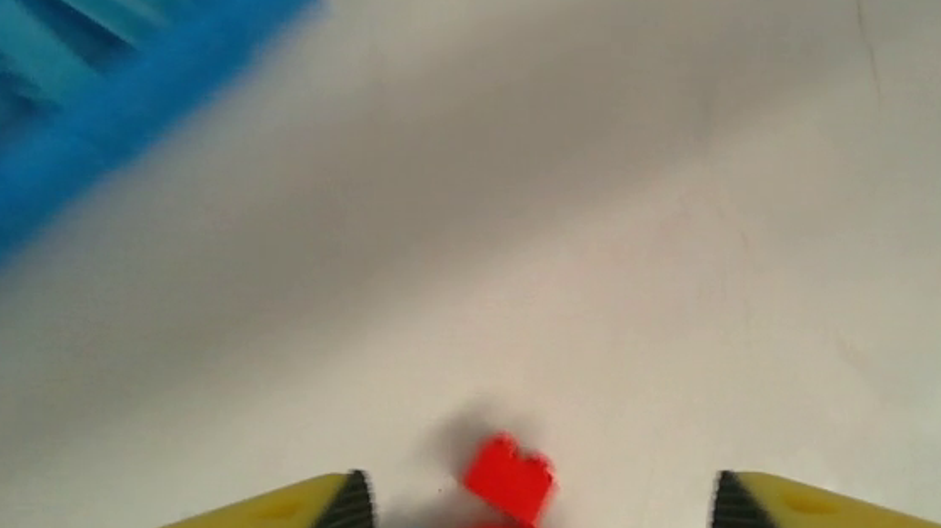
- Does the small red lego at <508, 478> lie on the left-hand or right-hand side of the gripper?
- Left
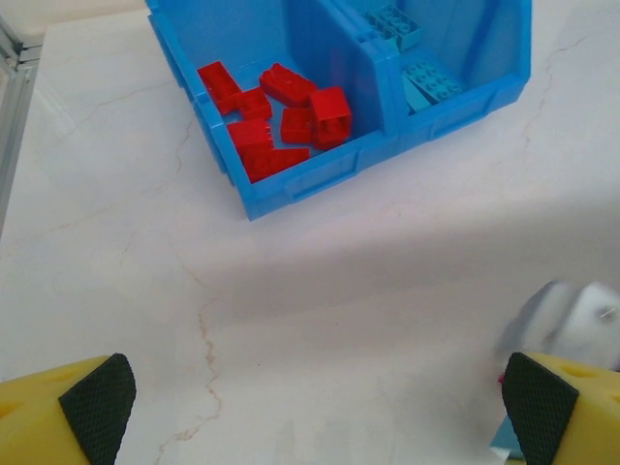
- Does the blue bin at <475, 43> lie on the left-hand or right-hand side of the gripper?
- Right
